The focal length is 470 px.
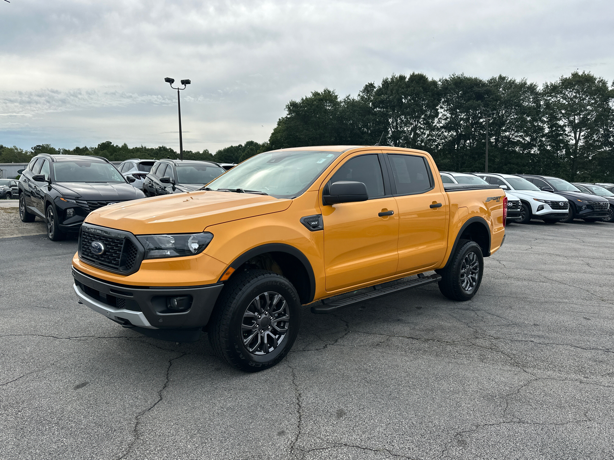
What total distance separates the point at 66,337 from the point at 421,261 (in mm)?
3595

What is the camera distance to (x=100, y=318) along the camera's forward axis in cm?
482

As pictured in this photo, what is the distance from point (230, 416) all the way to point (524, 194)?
609 inches

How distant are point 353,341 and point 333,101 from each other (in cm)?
6467

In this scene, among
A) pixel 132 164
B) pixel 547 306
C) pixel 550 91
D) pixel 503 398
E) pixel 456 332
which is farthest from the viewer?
pixel 550 91

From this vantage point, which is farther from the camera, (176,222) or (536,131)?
(536,131)

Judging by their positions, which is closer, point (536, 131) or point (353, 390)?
point (353, 390)

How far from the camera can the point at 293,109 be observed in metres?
64.9

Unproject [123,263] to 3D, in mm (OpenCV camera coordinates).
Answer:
(-1326, 240, 3387)

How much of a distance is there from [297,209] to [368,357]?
1397 mm

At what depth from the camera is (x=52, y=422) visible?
288cm

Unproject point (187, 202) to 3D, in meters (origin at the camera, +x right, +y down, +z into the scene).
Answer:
(-1.00, -0.23, 3.91)

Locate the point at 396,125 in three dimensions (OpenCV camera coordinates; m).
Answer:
(11.08, -12.92, 57.62)

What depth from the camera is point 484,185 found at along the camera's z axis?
614 centimetres

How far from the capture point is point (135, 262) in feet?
10.9

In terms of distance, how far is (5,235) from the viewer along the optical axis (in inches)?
394

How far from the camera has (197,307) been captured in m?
3.28

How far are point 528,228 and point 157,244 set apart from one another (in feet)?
45.6

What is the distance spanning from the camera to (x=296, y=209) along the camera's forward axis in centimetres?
386

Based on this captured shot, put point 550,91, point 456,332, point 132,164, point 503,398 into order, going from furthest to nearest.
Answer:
point 550,91
point 132,164
point 456,332
point 503,398

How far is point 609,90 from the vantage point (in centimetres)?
5081

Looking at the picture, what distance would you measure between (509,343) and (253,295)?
2.52 meters
